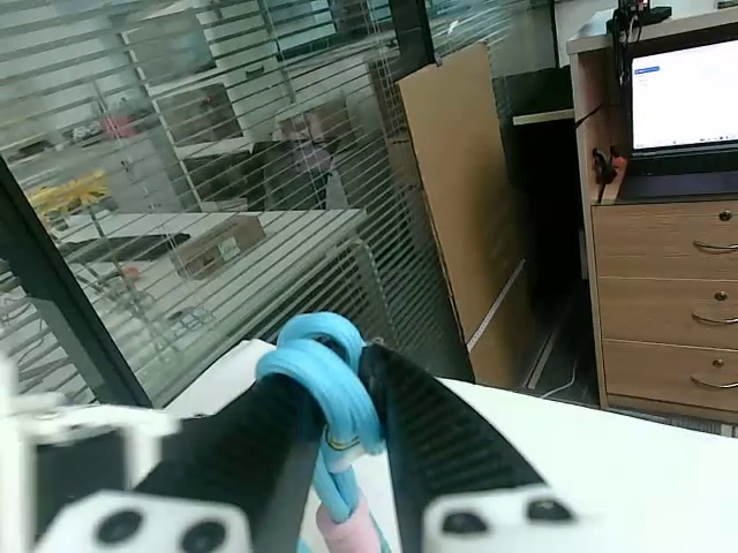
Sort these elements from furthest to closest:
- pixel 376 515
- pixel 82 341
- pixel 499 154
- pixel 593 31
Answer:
pixel 499 154 → pixel 593 31 → pixel 82 341 → pixel 376 515

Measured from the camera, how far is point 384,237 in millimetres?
1176

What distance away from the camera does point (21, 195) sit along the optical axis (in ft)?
1.935

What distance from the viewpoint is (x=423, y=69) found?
3.786 feet

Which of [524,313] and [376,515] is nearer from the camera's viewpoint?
[376,515]

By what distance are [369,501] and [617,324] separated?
1.016 metres

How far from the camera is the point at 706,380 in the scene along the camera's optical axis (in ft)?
4.155

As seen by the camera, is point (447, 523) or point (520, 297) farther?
point (520, 297)

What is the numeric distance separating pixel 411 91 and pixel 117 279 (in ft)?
2.315

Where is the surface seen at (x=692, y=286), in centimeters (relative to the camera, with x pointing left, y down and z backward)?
(-69.7, 2.1, -116.4)

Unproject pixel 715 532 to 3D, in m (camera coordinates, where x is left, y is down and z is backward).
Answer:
(-0.256, 0.196, -0.395)

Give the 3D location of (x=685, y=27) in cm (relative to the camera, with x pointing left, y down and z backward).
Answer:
(-55.2, -45.1, -93.7)

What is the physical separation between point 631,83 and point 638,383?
75.4cm

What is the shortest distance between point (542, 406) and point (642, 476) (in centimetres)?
12.1

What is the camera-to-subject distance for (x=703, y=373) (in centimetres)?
126.0

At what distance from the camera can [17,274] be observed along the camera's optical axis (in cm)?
61.5

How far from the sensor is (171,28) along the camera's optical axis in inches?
29.27

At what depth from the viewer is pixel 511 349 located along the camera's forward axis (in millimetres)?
1650

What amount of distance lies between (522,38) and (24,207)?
143.5 cm

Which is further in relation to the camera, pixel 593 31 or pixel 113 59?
pixel 593 31

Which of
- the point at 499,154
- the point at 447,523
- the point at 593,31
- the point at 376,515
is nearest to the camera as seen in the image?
the point at 447,523

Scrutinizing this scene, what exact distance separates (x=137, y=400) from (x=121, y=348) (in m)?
0.075

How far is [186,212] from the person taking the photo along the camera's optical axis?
79.2 centimetres
